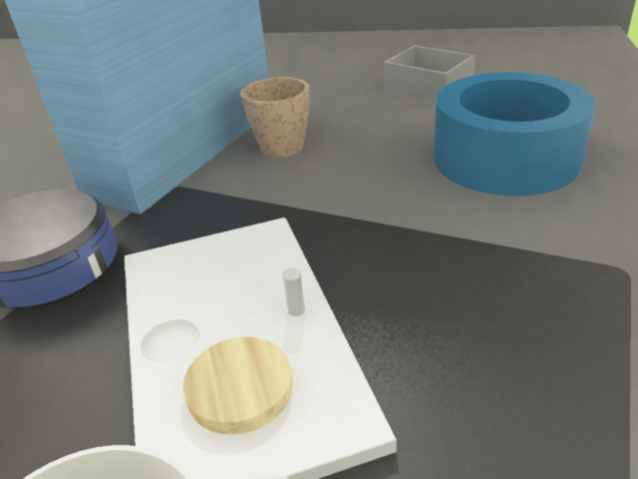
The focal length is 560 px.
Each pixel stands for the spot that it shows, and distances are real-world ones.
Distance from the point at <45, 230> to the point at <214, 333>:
129 millimeters
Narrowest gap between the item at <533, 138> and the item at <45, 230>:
236 millimeters
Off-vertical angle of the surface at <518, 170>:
0°
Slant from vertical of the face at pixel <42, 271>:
0°
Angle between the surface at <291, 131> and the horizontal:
78°
